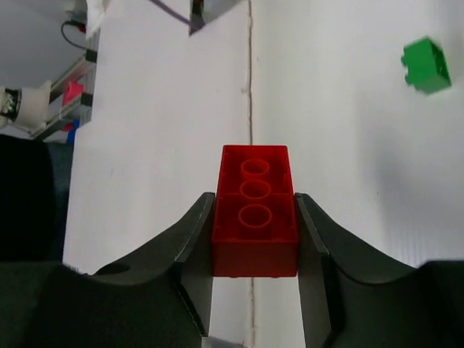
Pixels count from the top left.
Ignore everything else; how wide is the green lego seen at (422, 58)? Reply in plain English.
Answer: The green lego seen at (422, 58) has a width of 2.9 cm.
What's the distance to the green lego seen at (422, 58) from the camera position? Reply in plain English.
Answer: The distance between the camera and the green lego seen at (422, 58) comes out to 25.5 cm.
